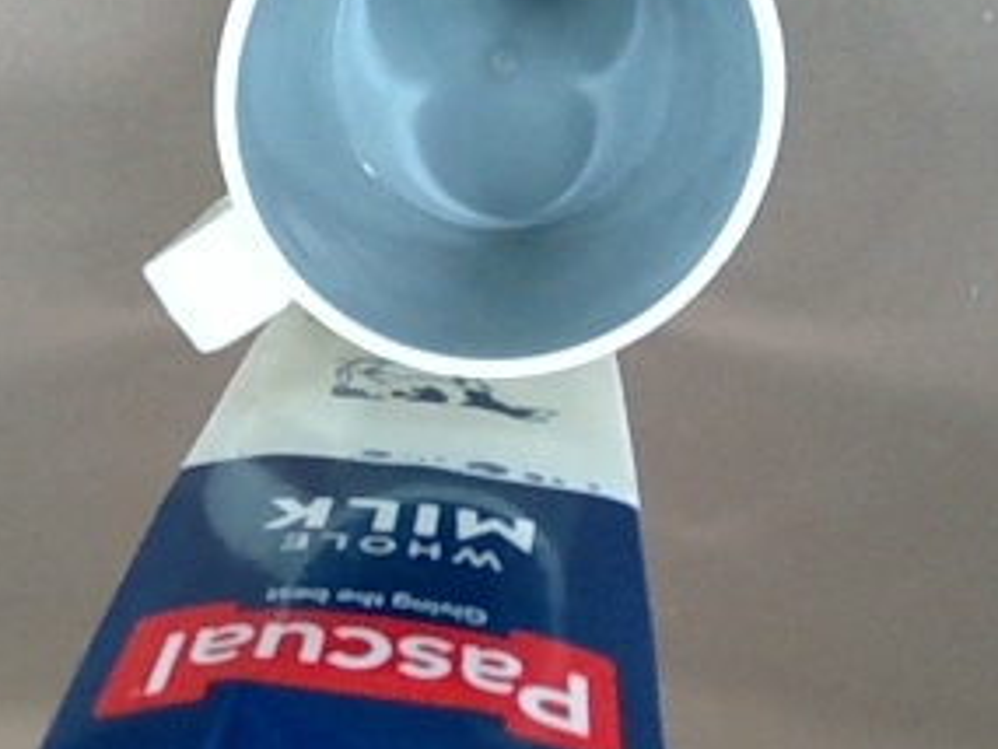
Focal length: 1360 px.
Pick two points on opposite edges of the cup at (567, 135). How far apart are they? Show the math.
Physical size ≈ 8.0 cm
Edges: (224, 26), (761, 197)
Apparent size = √((761 − 224)² + (197 − 26)²) = 564 px
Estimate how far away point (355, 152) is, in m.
0.278
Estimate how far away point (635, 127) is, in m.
0.279
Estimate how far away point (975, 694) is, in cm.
33.0
